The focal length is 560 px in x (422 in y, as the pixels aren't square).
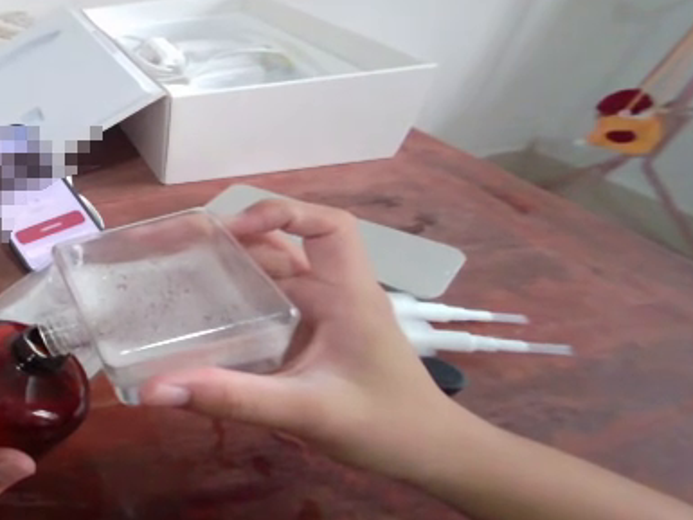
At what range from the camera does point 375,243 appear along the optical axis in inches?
18.47

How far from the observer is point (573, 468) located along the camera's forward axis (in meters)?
0.301

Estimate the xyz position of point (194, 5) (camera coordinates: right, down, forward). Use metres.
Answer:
(-0.137, -0.406, 0.671)

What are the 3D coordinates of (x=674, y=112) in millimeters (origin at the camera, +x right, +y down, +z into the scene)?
(512, -361, 1413)

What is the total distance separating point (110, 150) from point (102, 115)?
0.111m

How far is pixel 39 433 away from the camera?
229 millimetres

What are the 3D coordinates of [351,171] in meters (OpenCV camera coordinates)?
(0.012, -0.104, 0.589)

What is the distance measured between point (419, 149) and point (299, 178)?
0.421 feet

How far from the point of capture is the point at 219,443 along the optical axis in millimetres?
350

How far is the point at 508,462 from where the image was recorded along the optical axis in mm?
280

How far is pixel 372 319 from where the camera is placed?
250 millimetres

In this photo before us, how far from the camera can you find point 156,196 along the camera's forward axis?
0.511 metres

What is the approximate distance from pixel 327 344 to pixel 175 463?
6.13 inches

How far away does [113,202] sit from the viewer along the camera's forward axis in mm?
493

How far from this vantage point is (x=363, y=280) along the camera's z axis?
251 millimetres
